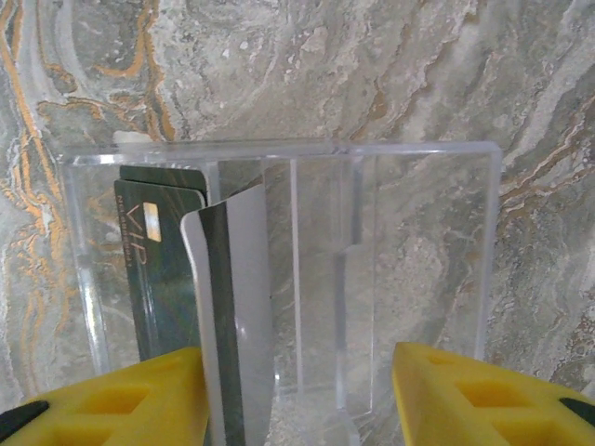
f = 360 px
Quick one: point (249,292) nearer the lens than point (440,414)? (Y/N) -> N
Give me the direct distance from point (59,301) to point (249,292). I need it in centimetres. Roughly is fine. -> 8
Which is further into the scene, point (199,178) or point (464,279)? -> point (464,279)
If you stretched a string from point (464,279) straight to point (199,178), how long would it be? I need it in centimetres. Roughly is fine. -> 13
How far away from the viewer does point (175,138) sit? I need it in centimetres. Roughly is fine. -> 13
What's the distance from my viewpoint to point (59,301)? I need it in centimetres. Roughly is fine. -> 13
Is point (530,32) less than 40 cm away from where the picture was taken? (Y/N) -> Y
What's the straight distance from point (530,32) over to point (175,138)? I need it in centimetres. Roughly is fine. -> 15
